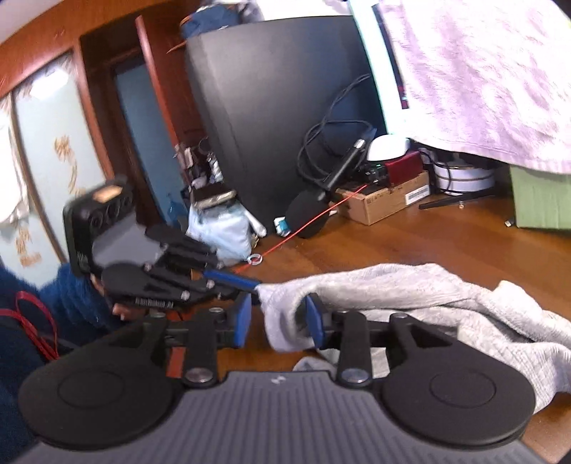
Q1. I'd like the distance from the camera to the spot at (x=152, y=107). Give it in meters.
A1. 2.299

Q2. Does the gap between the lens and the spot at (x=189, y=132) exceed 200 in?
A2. No.

